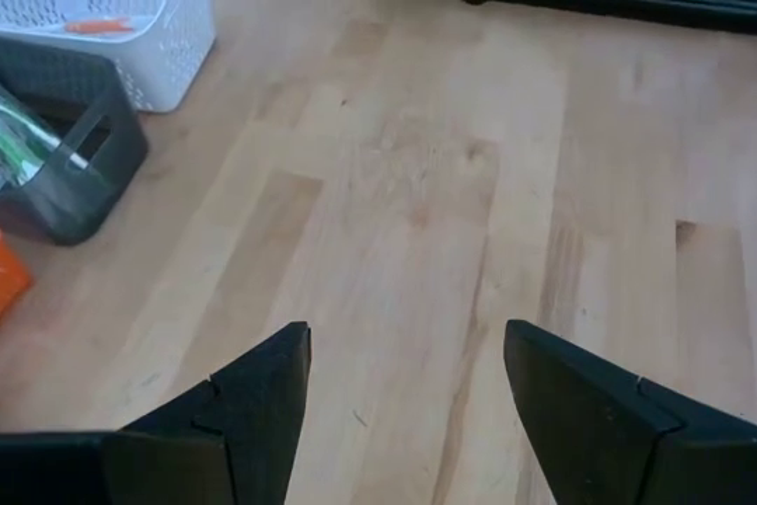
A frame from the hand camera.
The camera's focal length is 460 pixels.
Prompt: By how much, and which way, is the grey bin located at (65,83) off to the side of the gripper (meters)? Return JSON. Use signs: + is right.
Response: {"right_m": -0.270}

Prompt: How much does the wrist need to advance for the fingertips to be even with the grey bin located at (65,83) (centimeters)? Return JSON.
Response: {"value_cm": 32.2}

